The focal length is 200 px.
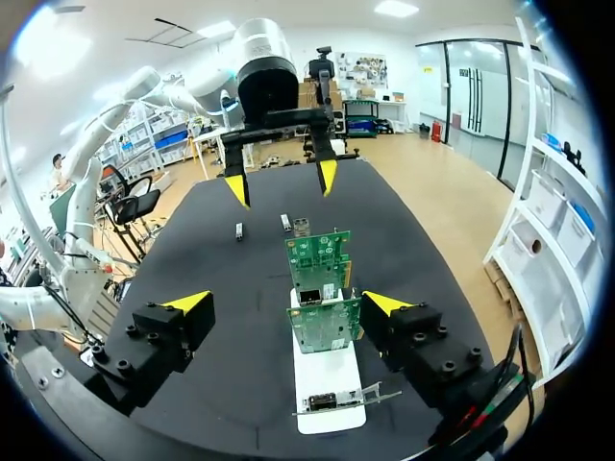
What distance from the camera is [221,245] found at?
428 mm

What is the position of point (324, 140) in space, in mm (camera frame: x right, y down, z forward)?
(36, -99, 226)

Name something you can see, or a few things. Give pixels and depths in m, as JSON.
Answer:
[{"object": "optical modules", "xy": [239, 231], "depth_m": 0.442}, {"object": "stand", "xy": [327, 380], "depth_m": 0.191}]

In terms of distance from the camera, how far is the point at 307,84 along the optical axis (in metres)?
2.778

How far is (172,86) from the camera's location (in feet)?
1.177

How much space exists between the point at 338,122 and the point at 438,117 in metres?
2.496

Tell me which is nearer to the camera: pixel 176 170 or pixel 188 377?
pixel 188 377

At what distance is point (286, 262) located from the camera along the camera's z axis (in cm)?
36.8

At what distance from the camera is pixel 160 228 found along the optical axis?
1758 mm

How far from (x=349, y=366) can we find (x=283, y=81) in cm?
33.9

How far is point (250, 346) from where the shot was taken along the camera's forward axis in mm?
245

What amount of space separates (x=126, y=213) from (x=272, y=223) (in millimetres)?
1542

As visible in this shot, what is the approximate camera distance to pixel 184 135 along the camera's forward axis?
3.221 m

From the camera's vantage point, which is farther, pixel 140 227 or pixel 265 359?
pixel 140 227

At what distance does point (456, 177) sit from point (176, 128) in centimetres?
483.5

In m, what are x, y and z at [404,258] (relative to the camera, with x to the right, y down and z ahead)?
(0.201, 0.064, 0.331)

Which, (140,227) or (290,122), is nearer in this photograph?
(290,122)

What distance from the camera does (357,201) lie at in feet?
1.628
